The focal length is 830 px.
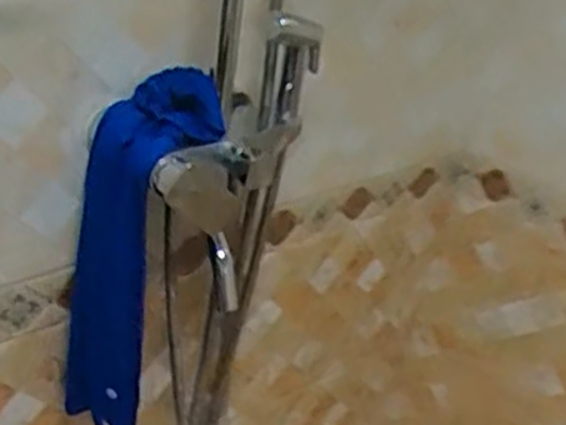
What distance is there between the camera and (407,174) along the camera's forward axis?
1.258 metres

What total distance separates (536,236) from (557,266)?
0.059 meters

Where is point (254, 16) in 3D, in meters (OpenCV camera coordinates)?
(-0.030, -0.198, 0.852)

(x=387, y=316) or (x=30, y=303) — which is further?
(x=387, y=316)

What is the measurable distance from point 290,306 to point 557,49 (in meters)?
0.514

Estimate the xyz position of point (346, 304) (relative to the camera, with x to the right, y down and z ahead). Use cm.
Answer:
(10.0, 14.5, 130.9)

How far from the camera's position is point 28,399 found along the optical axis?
0.914 meters

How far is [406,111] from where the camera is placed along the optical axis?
3.868 feet

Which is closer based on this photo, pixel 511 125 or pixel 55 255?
pixel 55 255

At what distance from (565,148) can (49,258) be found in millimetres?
750

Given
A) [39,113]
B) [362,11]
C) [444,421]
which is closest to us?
[39,113]

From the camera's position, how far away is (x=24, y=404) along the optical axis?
0.913m

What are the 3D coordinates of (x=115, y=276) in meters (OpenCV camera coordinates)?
(-0.180, 0.069, 0.880)

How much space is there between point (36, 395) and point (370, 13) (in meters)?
0.605

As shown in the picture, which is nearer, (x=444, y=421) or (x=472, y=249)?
(x=472, y=249)

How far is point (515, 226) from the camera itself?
128.9 centimetres

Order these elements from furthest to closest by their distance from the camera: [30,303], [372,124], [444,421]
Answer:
[444,421] → [372,124] → [30,303]

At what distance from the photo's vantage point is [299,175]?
1.055m

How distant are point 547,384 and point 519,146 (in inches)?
15.60

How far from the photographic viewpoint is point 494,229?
1325mm

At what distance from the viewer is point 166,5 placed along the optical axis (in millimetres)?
814

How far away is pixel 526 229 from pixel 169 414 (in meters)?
0.600

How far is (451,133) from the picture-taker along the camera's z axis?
1.237m
